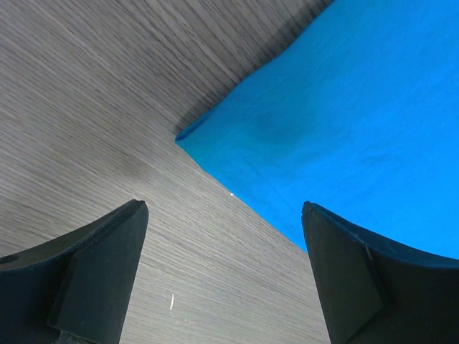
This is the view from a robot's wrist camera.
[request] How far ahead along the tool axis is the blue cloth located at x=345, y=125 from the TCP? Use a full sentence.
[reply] The axial distance from the jaws to the blue cloth located at x=345, y=125 is 4.5 centimetres.
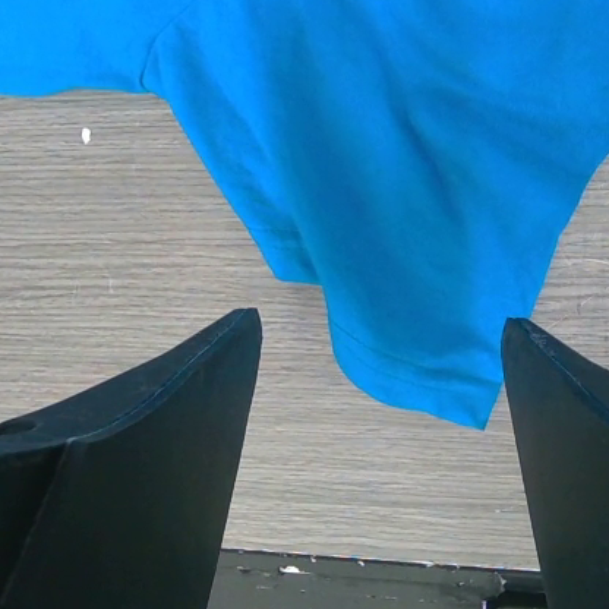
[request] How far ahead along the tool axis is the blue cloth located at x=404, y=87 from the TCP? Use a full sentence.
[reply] The axial distance from the jaws to the blue cloth located at x=404, y=87 is 9.2 centimetres.
